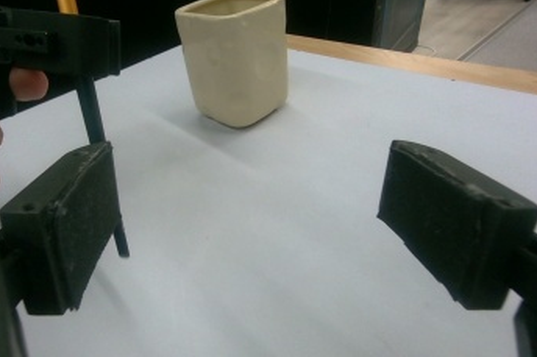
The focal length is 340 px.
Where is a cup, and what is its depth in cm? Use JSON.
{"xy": [231, 25], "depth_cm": 26.9}
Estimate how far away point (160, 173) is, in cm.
30.1
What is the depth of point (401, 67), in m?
0.439
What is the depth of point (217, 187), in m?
0.275
